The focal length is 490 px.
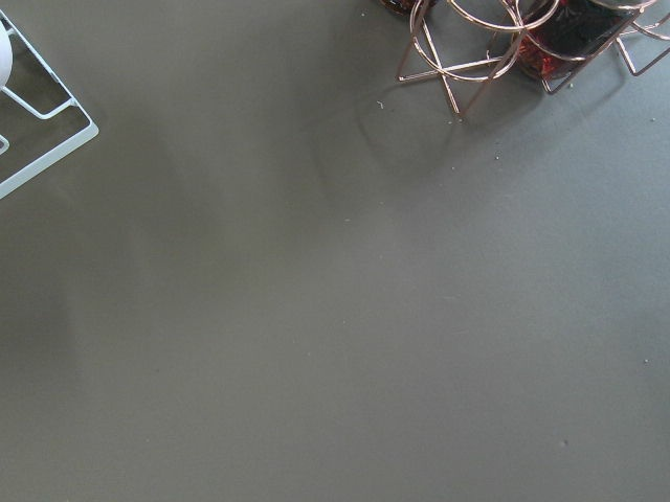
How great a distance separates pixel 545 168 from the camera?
415 mm

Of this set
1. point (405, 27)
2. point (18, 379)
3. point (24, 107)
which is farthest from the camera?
point (405, 27)

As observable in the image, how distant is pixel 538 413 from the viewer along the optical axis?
0.37 meters

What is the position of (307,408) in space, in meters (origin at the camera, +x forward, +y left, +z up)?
(0.352, 0.020, -0.112)

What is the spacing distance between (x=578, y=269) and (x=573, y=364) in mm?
77

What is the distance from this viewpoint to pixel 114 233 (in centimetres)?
36.4

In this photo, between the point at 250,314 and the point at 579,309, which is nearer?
the point at 250,314

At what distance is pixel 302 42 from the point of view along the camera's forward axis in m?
0.41

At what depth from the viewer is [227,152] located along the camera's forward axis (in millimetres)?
387

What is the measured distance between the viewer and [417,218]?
0.39 meters

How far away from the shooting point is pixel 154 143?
0.38 m

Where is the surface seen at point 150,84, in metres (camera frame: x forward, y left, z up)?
(0.392, 0.149, 0.137)

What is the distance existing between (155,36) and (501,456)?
0.43m

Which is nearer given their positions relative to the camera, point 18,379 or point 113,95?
point 18,379

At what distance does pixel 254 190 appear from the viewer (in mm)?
383

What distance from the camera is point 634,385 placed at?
1.256ft

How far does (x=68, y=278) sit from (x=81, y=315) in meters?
0.03

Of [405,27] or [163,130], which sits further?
[405,27]

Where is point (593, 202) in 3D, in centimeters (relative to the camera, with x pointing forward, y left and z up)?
(41.3, -21.8, 4.4)

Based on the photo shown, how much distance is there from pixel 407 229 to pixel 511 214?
0.09 m

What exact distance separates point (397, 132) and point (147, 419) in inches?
11.51

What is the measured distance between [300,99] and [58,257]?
223mm

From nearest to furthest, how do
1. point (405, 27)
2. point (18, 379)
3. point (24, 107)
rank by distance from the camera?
1. point (18, 379)
2. point (24, 107)
3. point (405, 27)
